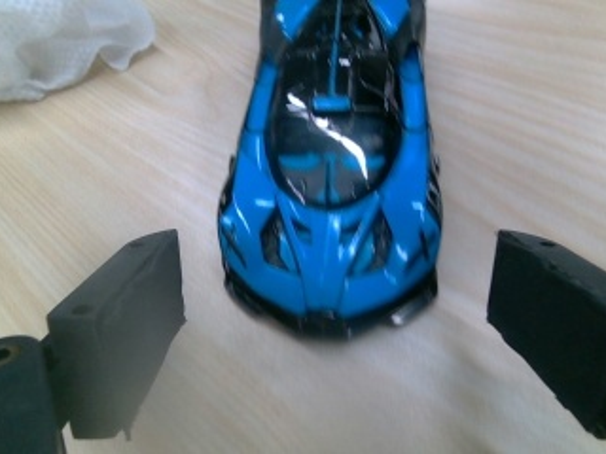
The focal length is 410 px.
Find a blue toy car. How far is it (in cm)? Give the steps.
Position in the image: (330, 214)
Endpoints: (231, 168), (436, 168)
Span in the image = 436 - 231 = 205 px
Physical span: about 6.5 cm
Depth = focal length * physical span / span in the image = 410 * 6.5 / 205 = 13.0 cm
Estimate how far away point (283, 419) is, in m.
0.117
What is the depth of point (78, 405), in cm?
6.6
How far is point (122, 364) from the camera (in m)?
0.070
